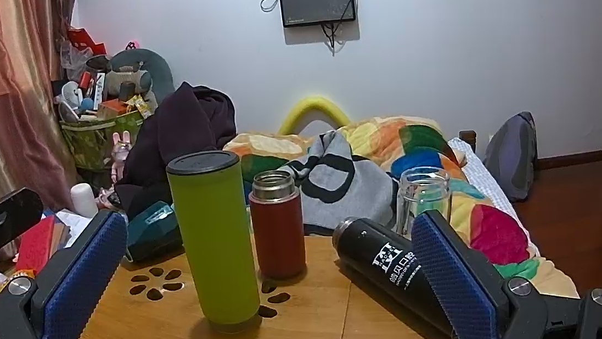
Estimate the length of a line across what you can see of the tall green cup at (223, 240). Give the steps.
True span ≈ 6.0 cm
Edge pixels: (184, 247), (250, 236)
Apparent span = √((250 - 184)² + (247 - 236)²) = 67 px
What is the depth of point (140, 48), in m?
2.098
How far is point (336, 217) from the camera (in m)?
0.603
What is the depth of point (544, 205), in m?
1.304
